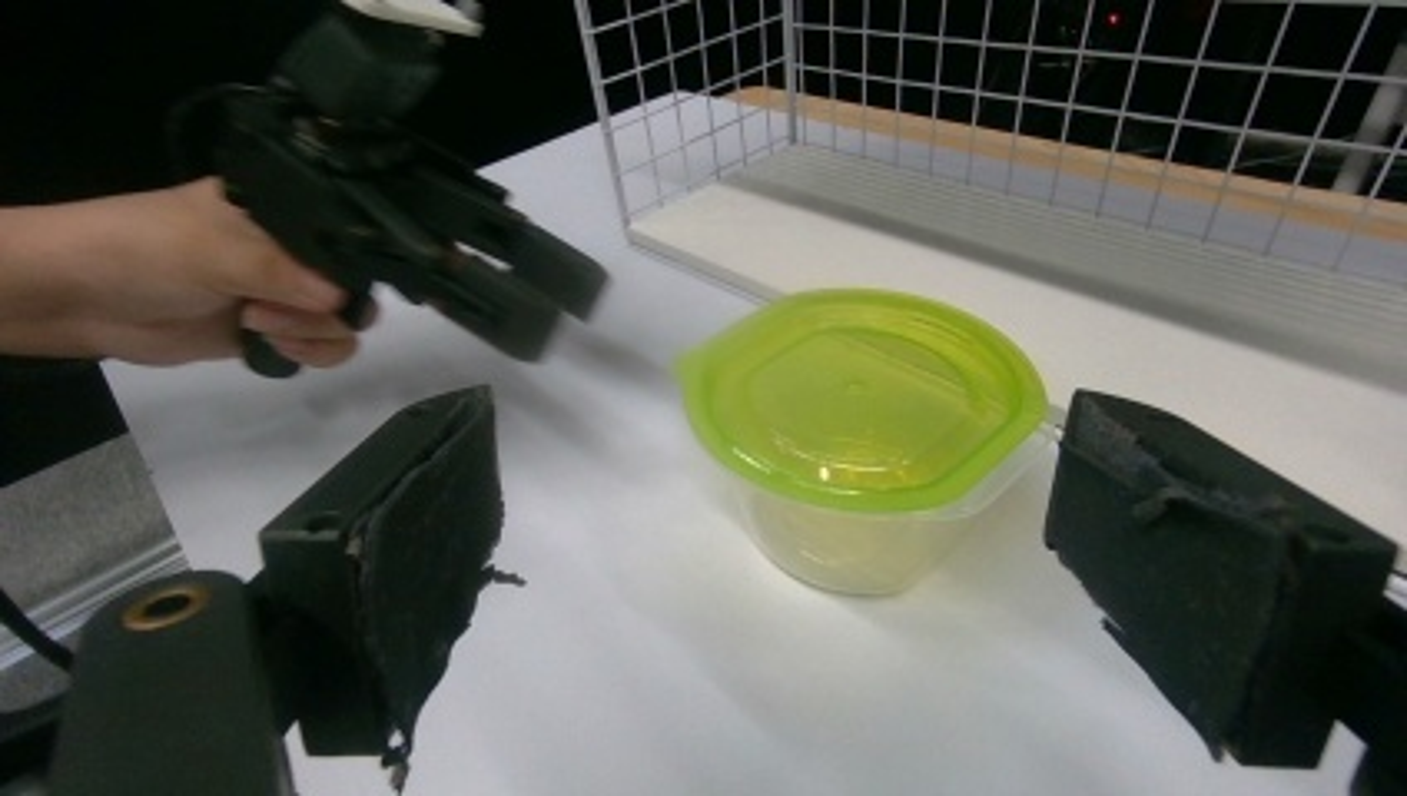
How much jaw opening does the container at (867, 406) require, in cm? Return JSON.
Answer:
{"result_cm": 10.8}
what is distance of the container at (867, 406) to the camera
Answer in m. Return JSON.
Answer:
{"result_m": 0.223}
